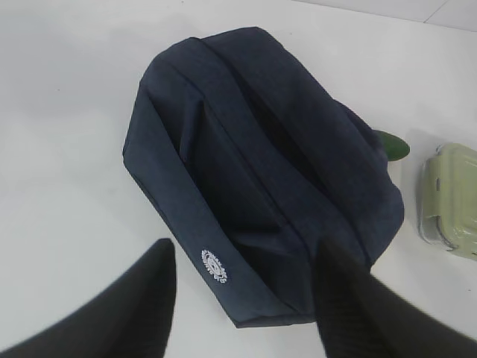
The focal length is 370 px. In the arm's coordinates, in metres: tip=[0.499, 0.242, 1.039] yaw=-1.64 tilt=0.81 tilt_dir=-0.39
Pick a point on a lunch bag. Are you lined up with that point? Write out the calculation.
Lunch bag: pixel (257, 160)
Going straight down, the gripper lands at: (152, 298)
Gap right in the picture ≈ 0.035 m
Gap up in the picture ≈ 0.074 m
Picture right, in the arm's axes = (cos(yaw), sin(yaw)) = (cos(-1.64), sin(-1.64)) = (-0.069, -0.998)
Picture up, in the arm's axes = (-sin(yaw), cos(yaw)) = (0.998, -0.069)
Move = gap right × picture right + gap up × picture up = 0.035 × (-0.069, -0.998) + 0.074 × (0.998, -0.069) = (0.071, -0.040) m
Target = tip + move = (0.499, 0.242) + (0.071, -0.040) = (0.570, 0.202) m
Length of the move = √(0.071² + (-0.040)²) = 0.081 m
Lined up (within 0.02 m)? 0.081 ≥ 0.02, so no
